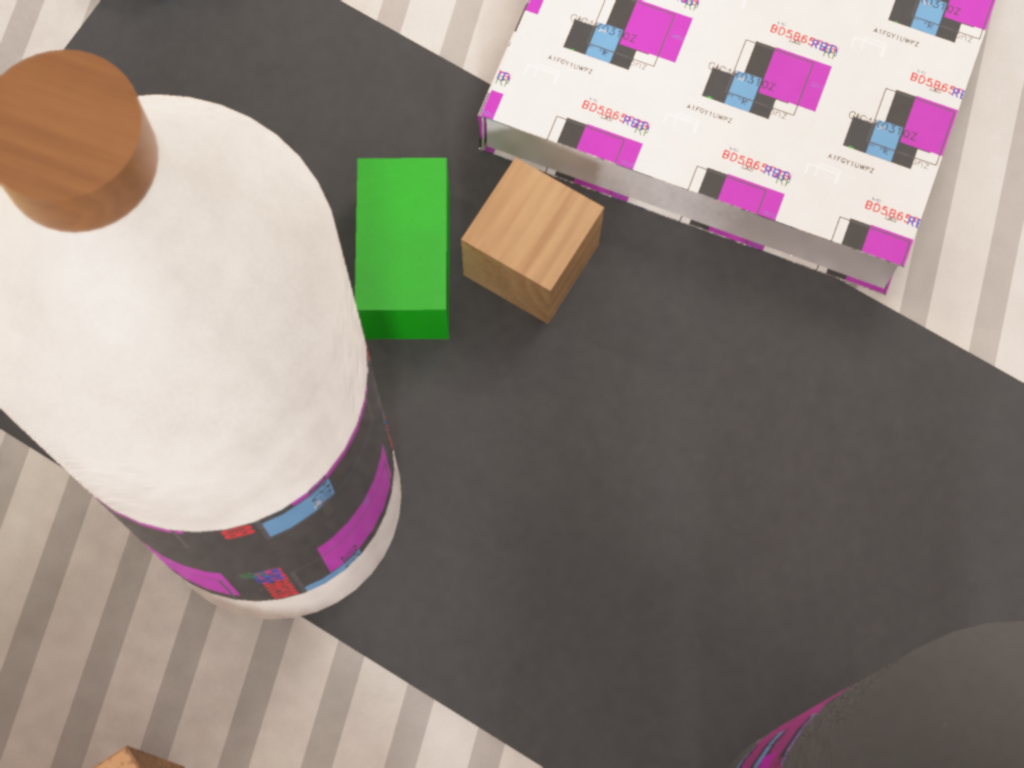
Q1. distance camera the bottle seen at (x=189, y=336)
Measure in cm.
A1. 35.2 cm

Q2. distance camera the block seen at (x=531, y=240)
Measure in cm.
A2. 59.8 cm

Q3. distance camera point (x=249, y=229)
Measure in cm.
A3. 35.6 cm

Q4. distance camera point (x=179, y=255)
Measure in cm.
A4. 34.0 cm

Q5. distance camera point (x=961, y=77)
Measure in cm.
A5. 62.2 cm

